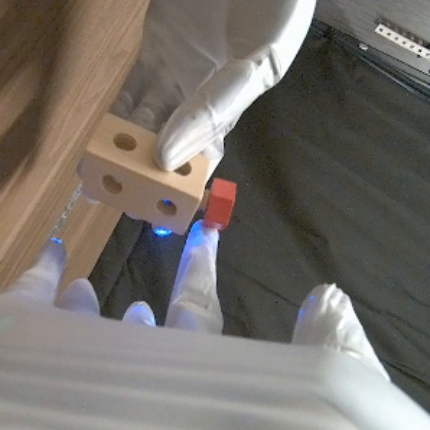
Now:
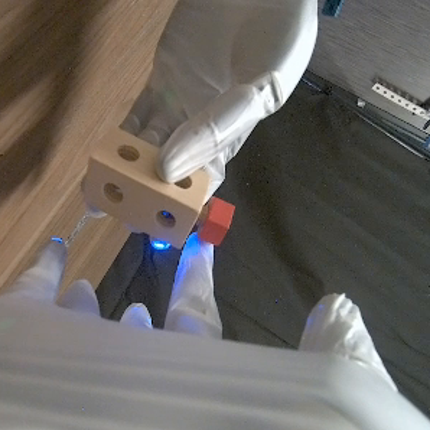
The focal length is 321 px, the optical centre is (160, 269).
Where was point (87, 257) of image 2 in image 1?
[85, 228]
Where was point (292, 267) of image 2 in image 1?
[296, 226]
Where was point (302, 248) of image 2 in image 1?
[306, 206]
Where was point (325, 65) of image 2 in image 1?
[326, 8]
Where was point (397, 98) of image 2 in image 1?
[401, 40]
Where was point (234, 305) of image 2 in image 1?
[238, 269]
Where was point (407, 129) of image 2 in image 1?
[412, 73]
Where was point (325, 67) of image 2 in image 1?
[326, 9]
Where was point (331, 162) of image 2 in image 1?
[334, 113]
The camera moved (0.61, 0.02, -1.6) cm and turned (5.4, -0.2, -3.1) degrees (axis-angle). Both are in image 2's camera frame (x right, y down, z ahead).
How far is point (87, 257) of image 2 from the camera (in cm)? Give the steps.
Match in image 1: (85, 228)
Lens distortion: small
Corrected for the turn = (85, 228) rotated by (-5.4, 0.2, 3.1) degrees = (88, 255)
Parallax in y = 255 - 257 = -2 px, too small to triangulate
Estimated depth ≈ 50.9 cm
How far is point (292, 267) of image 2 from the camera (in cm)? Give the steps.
Match in image 1: (296, 226)
Lens distortion: small
Corrected for the turn = (296, 226) rotated by (-5.4, 0.2, 3.1) degrees = (298, 264)
Parallax in x = 298 - 292 = 6 px, too small to triangulate
Estimated depth ≈ 76.5 cm
